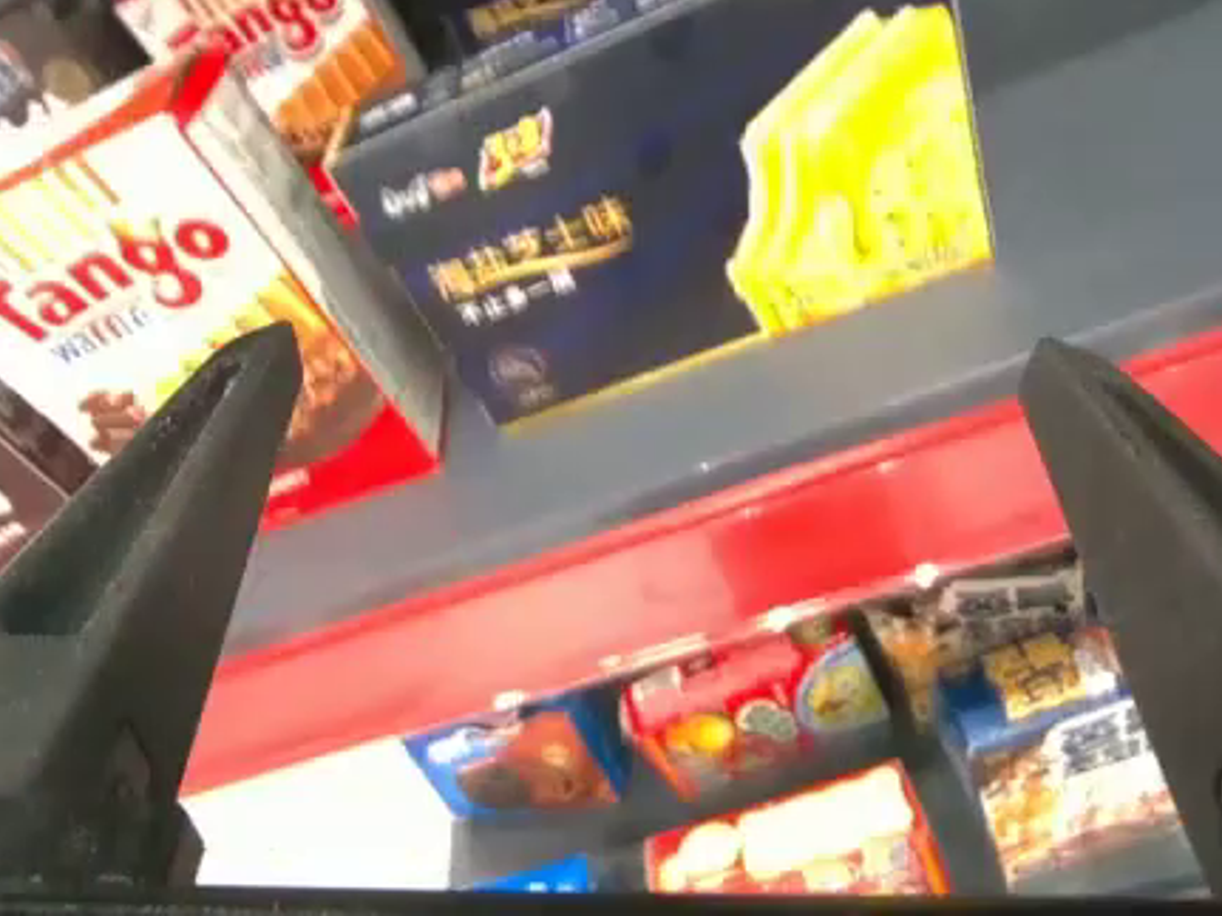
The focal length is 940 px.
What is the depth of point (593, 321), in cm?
26.7
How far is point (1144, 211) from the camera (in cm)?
25.7
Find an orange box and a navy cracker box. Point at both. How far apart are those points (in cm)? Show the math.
Orange box: at (129, 236), depth ≈ 23.8 cm
Navy cracker box: at (679, 177), depth ≈ 23.8 cm
Difference in the image plane ≈ 14.2 cm
Depth difference = 23.8 - 23.8 = 0.0 cm
Distance = √(difference in the image plane² + depth difference²) = √(14.2² + 0.0²) = 14.2 cm
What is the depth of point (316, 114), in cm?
41.0
